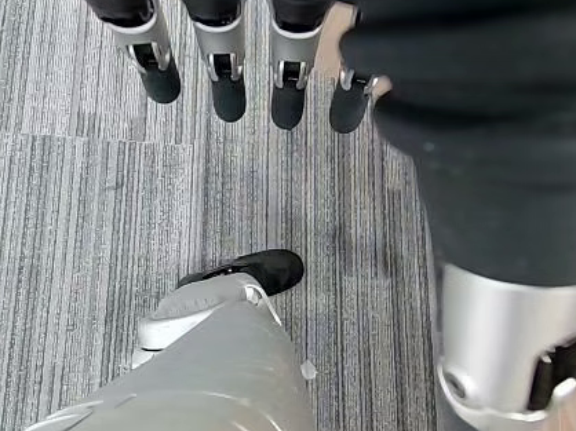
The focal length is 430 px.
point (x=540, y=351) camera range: 7.4 cm
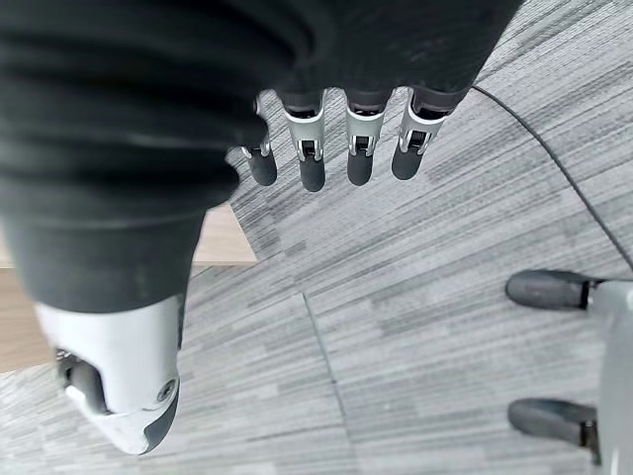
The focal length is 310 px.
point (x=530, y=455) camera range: 52.6 cm
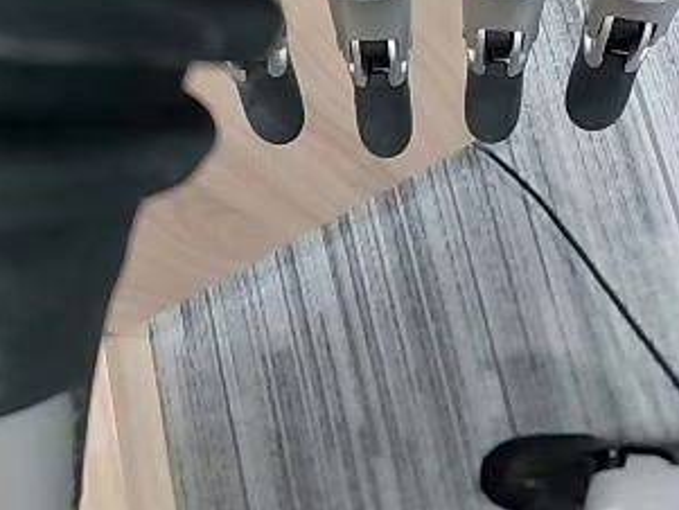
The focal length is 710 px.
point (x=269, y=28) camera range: 7.4 cm
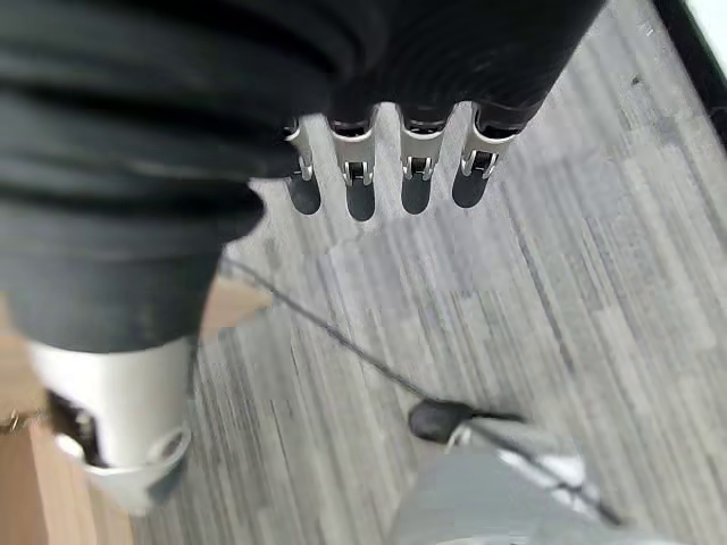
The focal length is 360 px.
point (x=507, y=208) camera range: 60.6 cm
